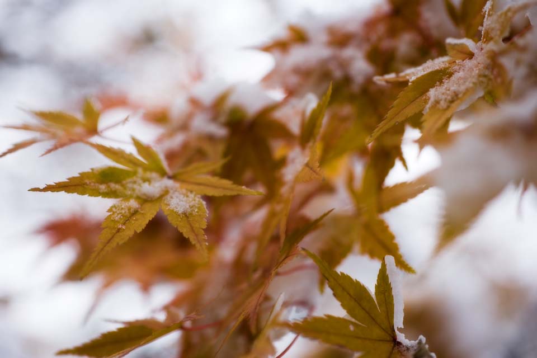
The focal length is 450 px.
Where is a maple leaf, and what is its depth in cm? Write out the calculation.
Location: (147, 196)
Edge pixels: (30, 189), (260, 193)
Apparent size = √((260 − 30)² + (193 − 189)²) = 230 px
Physical size ≈ 6.0 cm
Depth = focal length × physical size / apparent size = 450 × 6.0 / 230 = 11.7 cm
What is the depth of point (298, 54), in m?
0.165
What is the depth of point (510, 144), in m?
0.135
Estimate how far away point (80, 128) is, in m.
0.137
